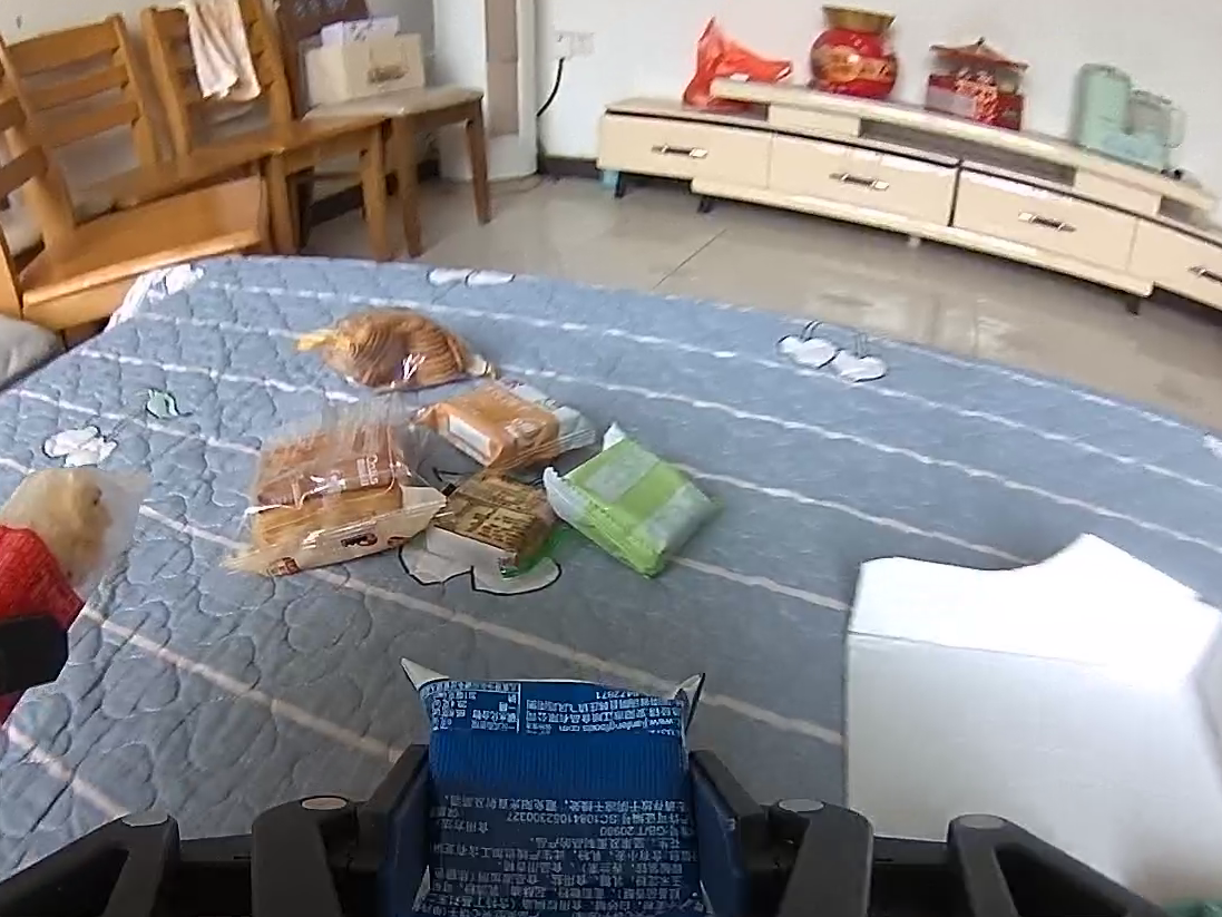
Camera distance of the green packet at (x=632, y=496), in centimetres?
That's 30.9 centimetres.
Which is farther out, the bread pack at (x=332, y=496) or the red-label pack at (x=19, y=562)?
I'd go with the bread pack.
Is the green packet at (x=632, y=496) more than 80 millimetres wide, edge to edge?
Nope.
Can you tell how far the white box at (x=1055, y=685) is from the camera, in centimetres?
About 24.5 centimetres from the camera.
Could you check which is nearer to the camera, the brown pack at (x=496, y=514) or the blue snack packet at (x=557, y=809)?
I'd say the blue snack packet.
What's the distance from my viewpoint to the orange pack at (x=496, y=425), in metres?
That's 0.333 metres.
